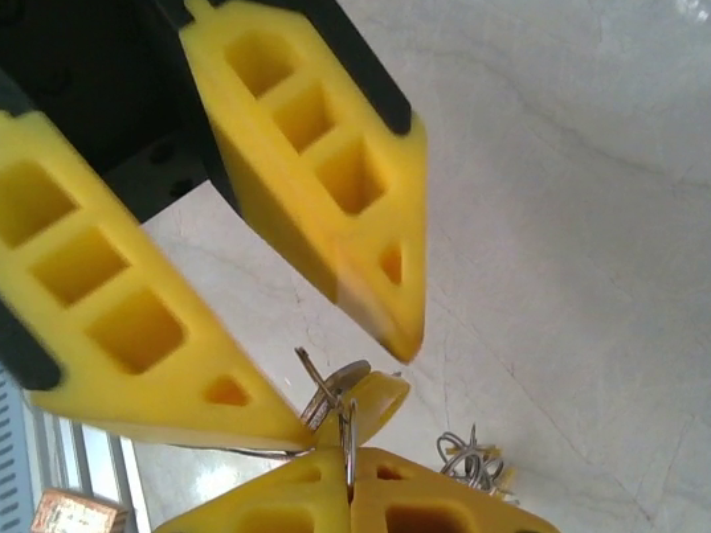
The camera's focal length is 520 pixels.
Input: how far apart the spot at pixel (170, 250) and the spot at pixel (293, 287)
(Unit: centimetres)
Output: 11.5 centimetres
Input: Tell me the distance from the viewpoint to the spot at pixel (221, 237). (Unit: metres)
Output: 0.398 metres
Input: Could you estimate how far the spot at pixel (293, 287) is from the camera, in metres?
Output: 0.365 metres
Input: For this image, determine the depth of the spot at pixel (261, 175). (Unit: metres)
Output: 0.083 metres
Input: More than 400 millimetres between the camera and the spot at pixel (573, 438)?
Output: No
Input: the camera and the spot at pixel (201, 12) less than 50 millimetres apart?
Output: No
